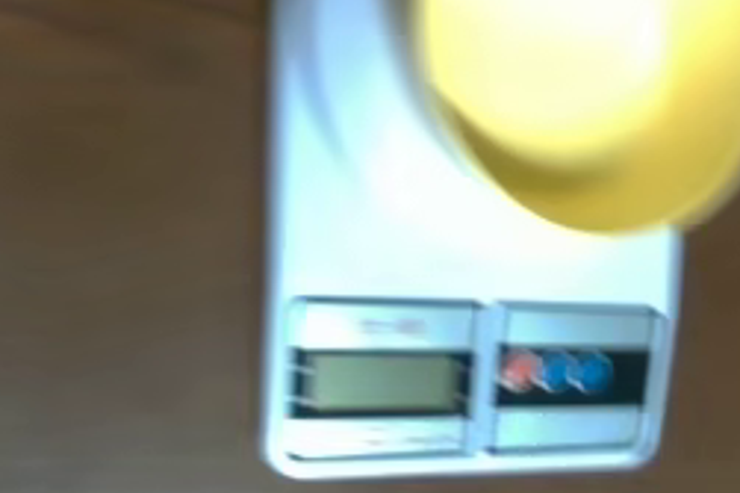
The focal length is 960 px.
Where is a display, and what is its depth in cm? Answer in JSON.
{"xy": [402, 382], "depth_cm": 33.1}
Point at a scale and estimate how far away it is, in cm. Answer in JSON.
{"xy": [467, 320], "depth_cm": 33.4}
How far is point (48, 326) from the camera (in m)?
0.305
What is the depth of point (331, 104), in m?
0.297
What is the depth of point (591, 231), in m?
0.282
